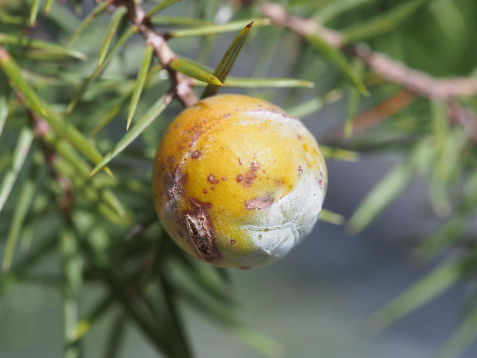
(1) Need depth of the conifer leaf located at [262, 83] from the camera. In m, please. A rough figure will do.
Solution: 0.05 m, roughly.
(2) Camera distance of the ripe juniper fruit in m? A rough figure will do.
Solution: About 0.04 m from the camera.
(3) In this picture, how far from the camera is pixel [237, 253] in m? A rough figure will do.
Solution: 0.04 m or so.
